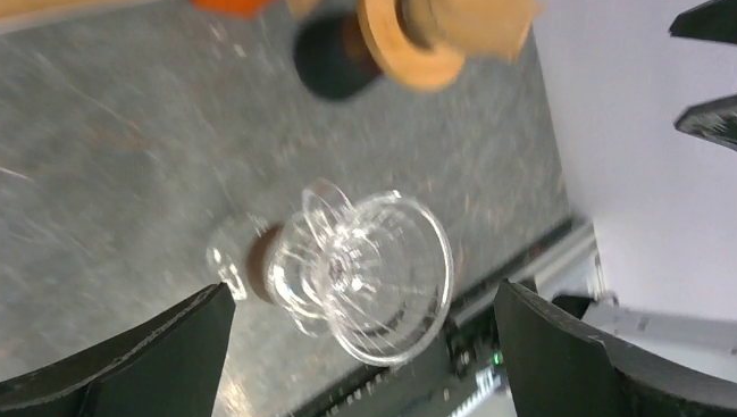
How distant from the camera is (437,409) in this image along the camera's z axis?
0.615 m

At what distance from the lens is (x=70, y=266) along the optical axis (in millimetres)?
377

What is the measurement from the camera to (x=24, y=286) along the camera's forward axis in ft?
1.175

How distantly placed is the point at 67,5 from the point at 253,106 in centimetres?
16.5

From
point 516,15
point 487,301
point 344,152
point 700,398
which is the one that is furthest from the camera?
point 487,301

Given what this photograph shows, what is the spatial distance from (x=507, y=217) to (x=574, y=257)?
7.66 inches

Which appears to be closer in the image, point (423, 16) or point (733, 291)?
point (423, 16)

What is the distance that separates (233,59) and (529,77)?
1.582 ft

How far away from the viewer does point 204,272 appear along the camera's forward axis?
44.2 centimetres

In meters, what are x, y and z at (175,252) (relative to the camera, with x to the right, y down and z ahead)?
(-0.168, 0.039, 0.426)

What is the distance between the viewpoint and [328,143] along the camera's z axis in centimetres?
53.0

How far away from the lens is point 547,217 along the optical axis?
0.785 m

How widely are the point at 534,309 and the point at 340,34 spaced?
392 mm

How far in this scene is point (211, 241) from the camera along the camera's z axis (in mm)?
447

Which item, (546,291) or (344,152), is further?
(546,291)

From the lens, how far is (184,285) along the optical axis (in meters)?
0.431

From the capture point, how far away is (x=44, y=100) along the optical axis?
1.219ft

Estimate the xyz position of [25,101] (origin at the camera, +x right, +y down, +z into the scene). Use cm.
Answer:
(-25.4, -7.9, 36.4)

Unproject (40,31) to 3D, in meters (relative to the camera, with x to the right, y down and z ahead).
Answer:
(-0.246, -0.133, 0.371)

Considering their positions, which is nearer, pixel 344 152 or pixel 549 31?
pixel 344 152

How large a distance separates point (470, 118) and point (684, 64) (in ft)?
1.020

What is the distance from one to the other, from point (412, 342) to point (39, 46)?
350mm

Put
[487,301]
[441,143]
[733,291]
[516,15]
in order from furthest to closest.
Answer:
[733,291], [487,301], [441,143], [516,15]
